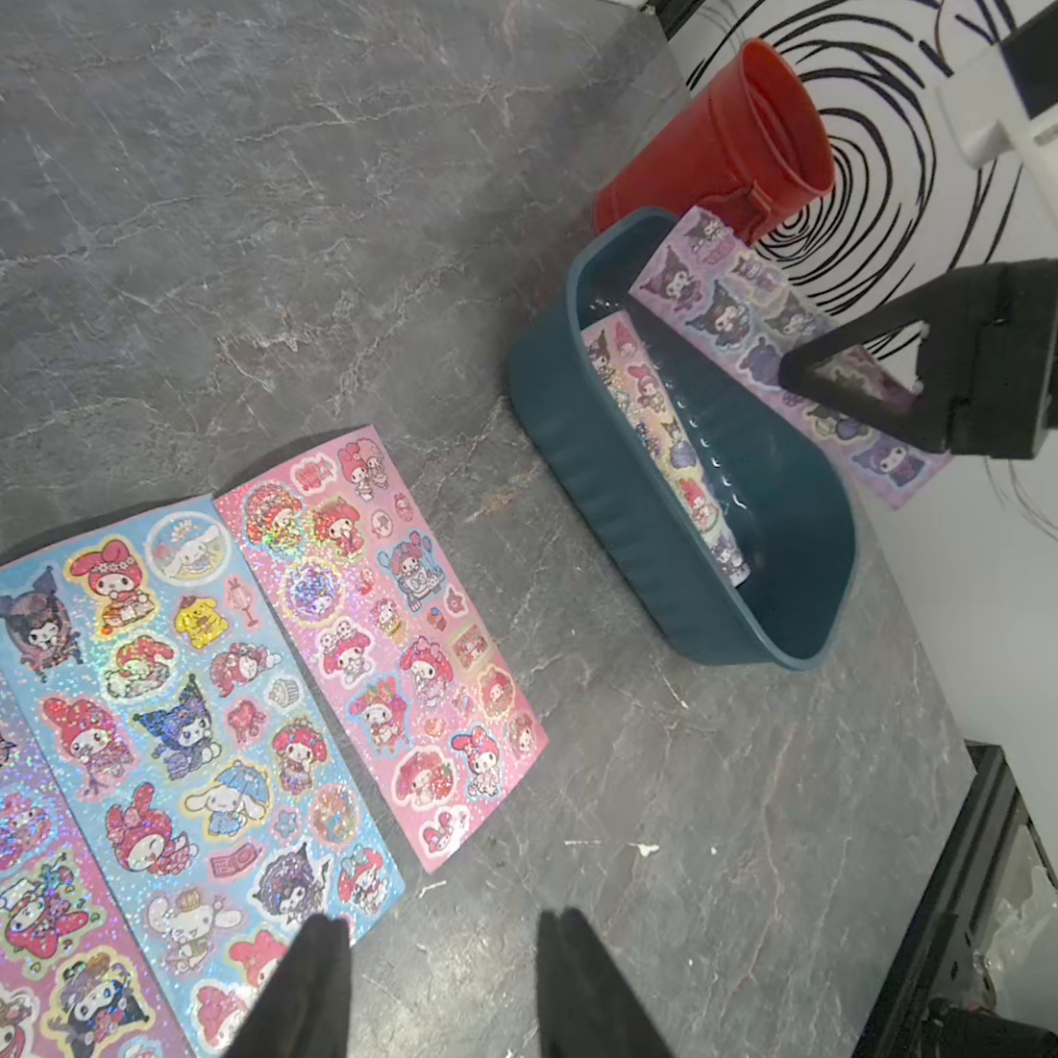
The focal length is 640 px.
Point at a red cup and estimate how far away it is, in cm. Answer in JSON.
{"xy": [732, 140], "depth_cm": 36.7}
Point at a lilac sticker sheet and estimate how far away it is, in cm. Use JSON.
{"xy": [723, 289], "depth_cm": 32.9}
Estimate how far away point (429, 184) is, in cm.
36.8
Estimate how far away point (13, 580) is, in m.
0.211
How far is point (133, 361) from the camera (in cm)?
25.2
